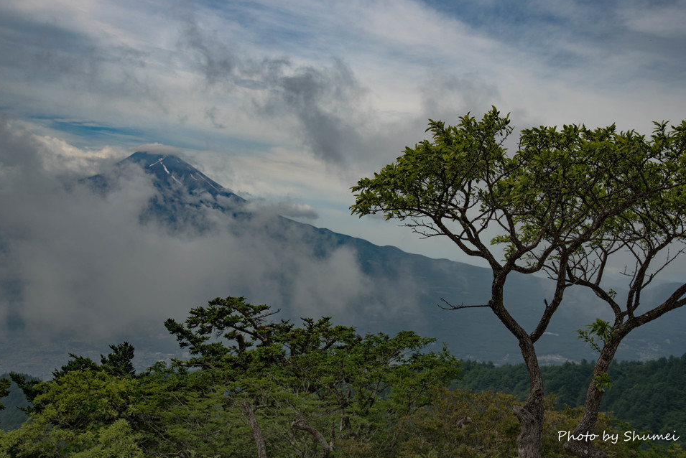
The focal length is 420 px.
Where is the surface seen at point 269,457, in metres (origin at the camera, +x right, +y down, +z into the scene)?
(-2.27, 7.04, 13.02)

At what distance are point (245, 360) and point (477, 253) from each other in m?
14.8

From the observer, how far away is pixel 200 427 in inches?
559

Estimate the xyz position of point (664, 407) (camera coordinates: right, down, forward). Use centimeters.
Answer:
(5526, 3064, 7107)

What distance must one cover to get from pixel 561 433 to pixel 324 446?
25.8ft

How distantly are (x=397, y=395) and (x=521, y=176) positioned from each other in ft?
31.5

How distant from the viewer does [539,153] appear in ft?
29.0

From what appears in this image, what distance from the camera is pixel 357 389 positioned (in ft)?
53.5

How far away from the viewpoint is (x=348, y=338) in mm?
19964

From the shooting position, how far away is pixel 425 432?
13.5 m

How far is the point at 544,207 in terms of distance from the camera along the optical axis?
418 inches

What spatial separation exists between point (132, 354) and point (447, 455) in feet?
72.3

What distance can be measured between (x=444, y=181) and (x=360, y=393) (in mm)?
10101

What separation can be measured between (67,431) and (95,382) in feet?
9.86

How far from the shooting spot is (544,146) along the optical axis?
897cm

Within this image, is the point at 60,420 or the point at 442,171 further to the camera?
the point at 60,420

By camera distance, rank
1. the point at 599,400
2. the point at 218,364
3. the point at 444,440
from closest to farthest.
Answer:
the point at 599,400, the point at 444,440, the point at 218,364

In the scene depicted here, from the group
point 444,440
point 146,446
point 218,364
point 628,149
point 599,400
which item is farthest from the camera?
point 218,364

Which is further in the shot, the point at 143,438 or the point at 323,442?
the point at 143,438

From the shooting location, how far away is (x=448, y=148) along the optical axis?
331 inches

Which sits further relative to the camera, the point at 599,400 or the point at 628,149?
the point at 599,400

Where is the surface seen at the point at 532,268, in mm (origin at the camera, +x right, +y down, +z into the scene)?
(4774, 1003, 10517)

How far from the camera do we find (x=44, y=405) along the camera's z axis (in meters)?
15.3
